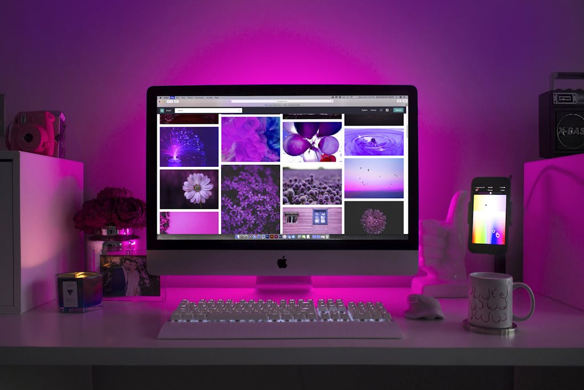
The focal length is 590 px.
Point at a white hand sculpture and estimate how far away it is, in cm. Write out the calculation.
Pixel: (446, 241)
Opposite edges: (439, 277), (458, 192)
Size in the image = sqrt((458 - 439)^2 + (277 - 192)^2) = 87 px
Real size: about 19.3 cm
Distance = focal length * real size / size in the image = 590 * 19.3 / 87 = 130.9 cm
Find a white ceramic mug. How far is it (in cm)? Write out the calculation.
Pixel: (494, 300)
Opposite edges: (468, 290), (531, 314)
Size in the image = sqrt((531 - 468)^2 + (314 - 290)^2) = 67 px
Real size: about 11.6 cm
Distance = focal length * real size / size in the image = 590 * 11.6 / 67 = 102.1 cm
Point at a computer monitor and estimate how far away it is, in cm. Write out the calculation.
Pixel: (282, 180)
Opposite edges: (148, 180), (417, 180)
Size in the image = 417 - 148 = 269 px
Real size: about 55.0 cm
Distance = focal length * real size / size in the image = 590 * 55.0 / 269 = 120.6 cm
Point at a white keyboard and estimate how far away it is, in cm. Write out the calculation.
Pixel: (279, 320)
Opposite edges: (169, 320), (396, 325)
Size in the image = sqrt((396 - 169)^2 + (325 - 320)^2) = 227 px
Real size: about 39.4 cm
Distance = focal length * real size / size in the image = 590 * 39.4 / 227 = 102.4 cm
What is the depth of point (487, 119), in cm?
145.2
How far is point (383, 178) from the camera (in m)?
1.218
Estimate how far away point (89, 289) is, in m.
1.166
